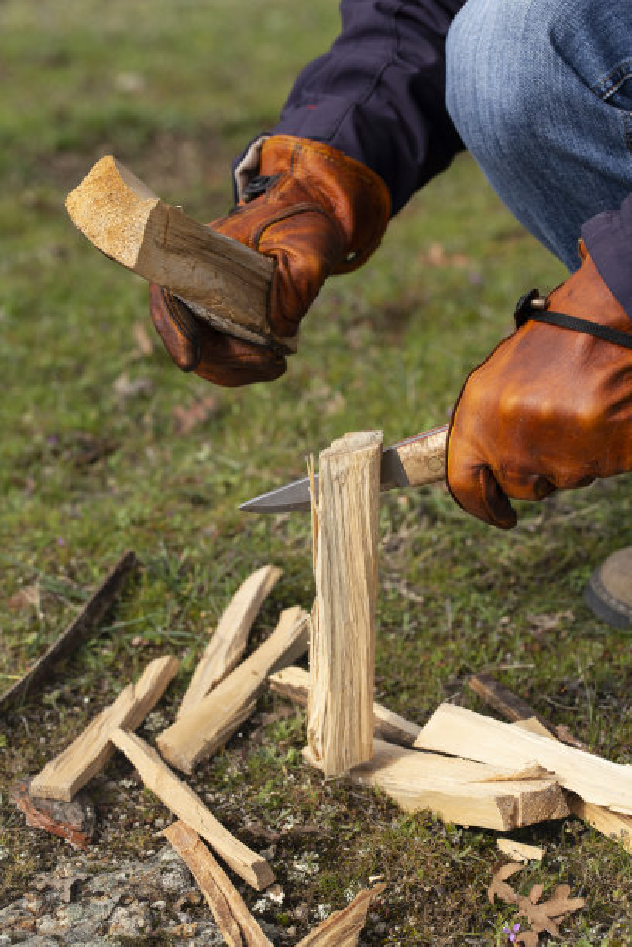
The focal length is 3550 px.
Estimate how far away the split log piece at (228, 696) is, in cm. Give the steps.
Edge pixels: (167, 762), (308, 621)
Actual size ~ 12.1 cm
Size in pixels = sqrt((308 - 167)**2 + (762 - 621)**2) = 199 px
Depth = focal length * actual size / size in pixels = 3550 * 12.1 / 199 = 215.9 cm
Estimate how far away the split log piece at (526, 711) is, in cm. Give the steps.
Edge pixels: (472, 675), (586, 750)
Actual size ~ 8.3 cm
Size in pixels = sqrt((586 - 472)**2 + (750 - 675)**2) = 136 px
Depth = focal length * actual size / size in pixels = 3550 * 8.3 / 136 = 216.7 cm
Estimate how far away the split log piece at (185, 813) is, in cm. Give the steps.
Edge pixels: (113, 732), (269, 886)
Actual size ~ 12.9 cm
Size in pixels = sqrt((269 - 113)**2 + (886 - 732)**2) = 219 px
Depth = focal length * actual size / size in pixels = 3550 * 12.9 / 219 = 209.1 cm
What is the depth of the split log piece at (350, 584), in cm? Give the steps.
Edge pixels: (348, 433), (335, 779)
Actual size ~ 20.2 cm
Size in pixels = sqrt((348 - 335)**2 + (779 - 433)**2) = 346 px
Depth = focal length * actual size / size in pixels = 3550 * 20.2 / 346 = 207.3 cm
